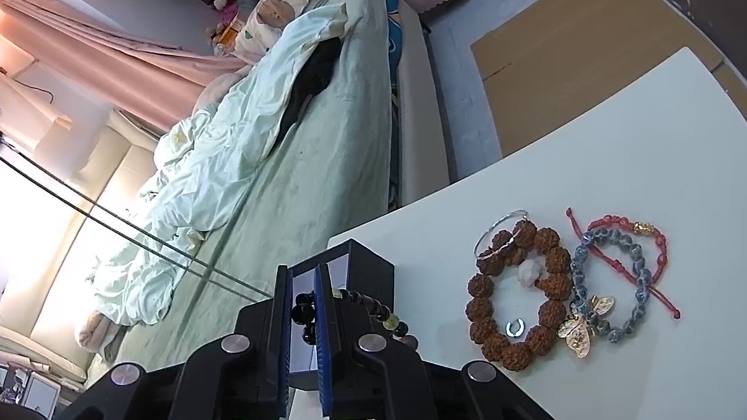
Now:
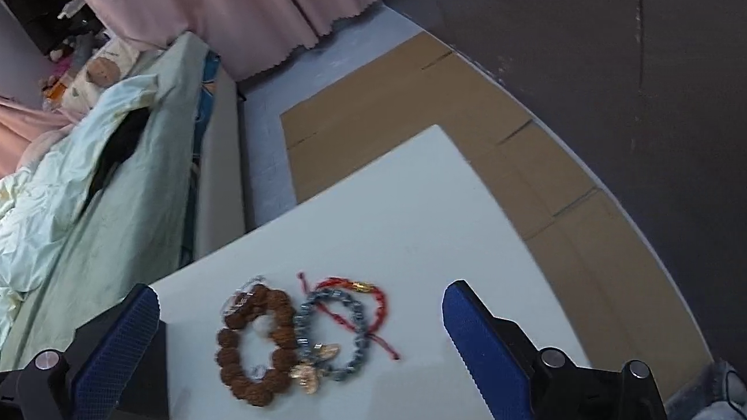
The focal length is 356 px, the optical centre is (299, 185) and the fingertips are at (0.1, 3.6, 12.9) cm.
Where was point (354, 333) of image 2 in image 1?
[636, 284]
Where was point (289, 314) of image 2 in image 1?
[563, 259]
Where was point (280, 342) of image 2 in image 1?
[551, 293]
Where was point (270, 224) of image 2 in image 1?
[512, 155]
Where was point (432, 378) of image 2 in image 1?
[725, 342]
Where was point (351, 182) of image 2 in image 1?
[602, 108]
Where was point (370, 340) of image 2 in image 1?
[649, 294]
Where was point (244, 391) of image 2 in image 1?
[501, 352]
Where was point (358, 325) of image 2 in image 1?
[641, 274]
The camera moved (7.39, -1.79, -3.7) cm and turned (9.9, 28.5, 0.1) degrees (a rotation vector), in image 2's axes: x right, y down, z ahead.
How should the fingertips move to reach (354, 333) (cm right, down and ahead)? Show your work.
Same point in image 1: (636, 284)
Lens distortion: too large to triangulate
Estimated depth ≈ 23.6 cm
Right of the camera ≈ 4.0 cm
Down from the camera ≈ 10.5 cm
From the fingertips = (right, down, depth) - fingertips = (4.0, 10.5, 23.6) - (0.1, 3.6, 12.9) = (3.9, 6.9, 10.7) cm
Would closing now pinch that exact spot? no
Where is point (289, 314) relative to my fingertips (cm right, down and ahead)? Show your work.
Same point in image 1: (563, 259)
Lens distortion: too large to triangulate
Estimated depth ≈ 26.1 cm
Right of the camera ≈ -0.7 cm
Down from the camera ≈ 10.0 cm
From the fingertips = (right, down, depth) - fingertips = (-0.7, 10.0, 26.1) - (0.1, 3.6, 12.9) = (-0.8, 6.4, 13.2) cm
Would closing now pinch that exact spot? no
